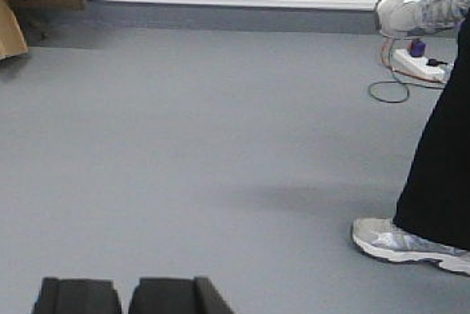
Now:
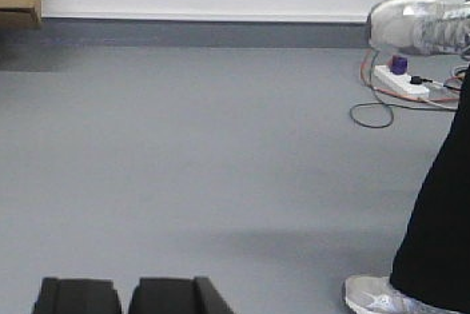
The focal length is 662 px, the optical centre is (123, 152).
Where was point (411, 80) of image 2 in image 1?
[428, 62]
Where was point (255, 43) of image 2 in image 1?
[283, 28]
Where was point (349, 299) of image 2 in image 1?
[356, 237]
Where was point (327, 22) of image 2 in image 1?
[351, 9]
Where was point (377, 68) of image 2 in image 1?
[396, 52]
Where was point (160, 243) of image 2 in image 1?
[191, 191]
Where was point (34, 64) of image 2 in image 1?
[77, 42]
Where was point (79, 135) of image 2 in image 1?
[119, 102]
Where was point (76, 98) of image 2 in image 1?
[116, 71]
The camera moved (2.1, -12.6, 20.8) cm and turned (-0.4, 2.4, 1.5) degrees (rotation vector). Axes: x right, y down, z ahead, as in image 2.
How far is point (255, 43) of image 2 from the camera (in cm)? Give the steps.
In image 1: (283, 28)
Lens distortion: small
Corrected for the turn = (283, 28) rotated by (0.4, -2.4, -1.5) degrees = (251, 21)
Shift in y = 21 - 43 = -22 px
Pixels from centre = 21 - 152 = -131 px
Depth = (focal length * move down - pixels from centre * move ahead) / shift = (662 * (-12.6) - (-131) * 20.8) / (-22) = (-8341.2 - (-2724.8)) / (-22) = -5616.4 / (-22) = 255.3 cm
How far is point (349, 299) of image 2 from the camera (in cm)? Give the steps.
In image 1: (356, 237)
Lens distortion: small
Corrected for the turn = (356, 237) rotated by (0.4, -2.4, -1.5) degrees = (327, 225)
Shift in y = 225 - 299 = -74 px
Pixels from centre = 225 - 152 = 73 px
Depth = (focal length * move down - pixels from centre * move ahead) / shift = (662 * (-12.6) - 73 * 20.8) / (-74) = (-8341.2 - 1518.4) / (-74) = -9859.6 / (-74) = 133.2 cm
